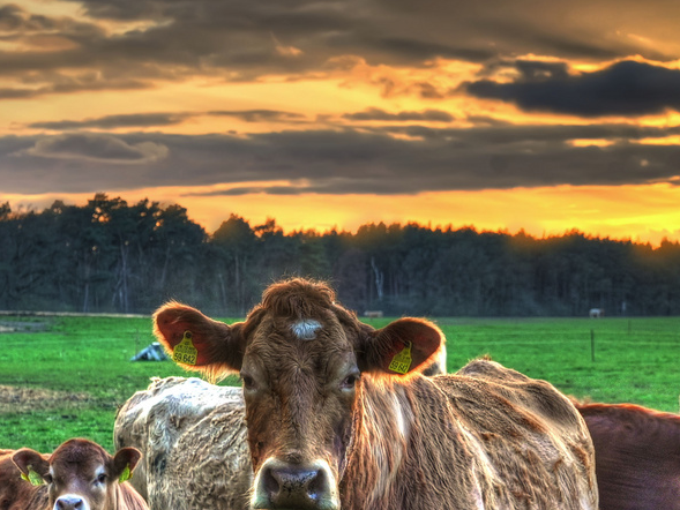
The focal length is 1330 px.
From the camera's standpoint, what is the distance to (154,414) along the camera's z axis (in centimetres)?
1313

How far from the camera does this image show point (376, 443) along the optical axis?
20.9ft

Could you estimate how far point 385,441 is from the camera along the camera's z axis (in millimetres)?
6470

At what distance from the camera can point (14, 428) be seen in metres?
33.0

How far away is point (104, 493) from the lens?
32.3 feet

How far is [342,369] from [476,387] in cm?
230

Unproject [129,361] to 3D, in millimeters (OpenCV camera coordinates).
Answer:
(-8644, 4500, 56327)

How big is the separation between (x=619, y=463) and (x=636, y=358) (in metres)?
53.2

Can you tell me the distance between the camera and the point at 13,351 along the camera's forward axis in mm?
62021

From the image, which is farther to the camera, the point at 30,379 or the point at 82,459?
the point at 30,379

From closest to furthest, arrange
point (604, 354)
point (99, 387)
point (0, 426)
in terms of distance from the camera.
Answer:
point (0, 426) → point (99, 387) → point (604, 354)

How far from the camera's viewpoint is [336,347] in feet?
19.9

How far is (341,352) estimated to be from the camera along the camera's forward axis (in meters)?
6.05

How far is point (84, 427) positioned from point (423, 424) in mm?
27094

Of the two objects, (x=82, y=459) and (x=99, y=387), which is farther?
(x=99, y=387)

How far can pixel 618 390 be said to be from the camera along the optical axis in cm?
4246

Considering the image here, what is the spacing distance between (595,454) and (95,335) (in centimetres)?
7208

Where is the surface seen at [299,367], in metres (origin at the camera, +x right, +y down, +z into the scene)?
(-0.18, 0.50, 5.95)

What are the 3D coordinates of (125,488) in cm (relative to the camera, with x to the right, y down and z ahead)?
(-166, 183, 1048)

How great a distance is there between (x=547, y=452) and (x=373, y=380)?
1.67 m

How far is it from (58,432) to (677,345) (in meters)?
47.8

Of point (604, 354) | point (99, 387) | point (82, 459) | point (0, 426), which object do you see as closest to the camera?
point (82, 459)
